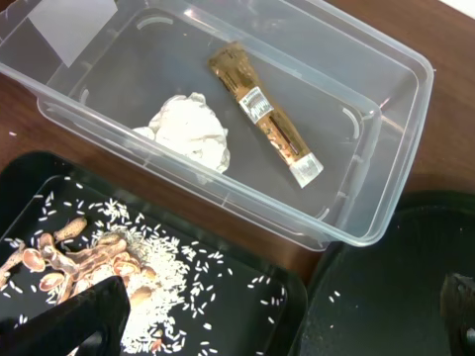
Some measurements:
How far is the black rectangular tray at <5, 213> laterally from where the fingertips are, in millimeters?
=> 240 millimeters to the left
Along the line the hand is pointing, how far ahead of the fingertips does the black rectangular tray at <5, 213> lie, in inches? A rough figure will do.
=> 6 inches
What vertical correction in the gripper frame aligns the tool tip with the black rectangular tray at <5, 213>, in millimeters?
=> 74 millimeters down
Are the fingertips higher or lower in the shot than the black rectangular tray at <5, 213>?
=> lower
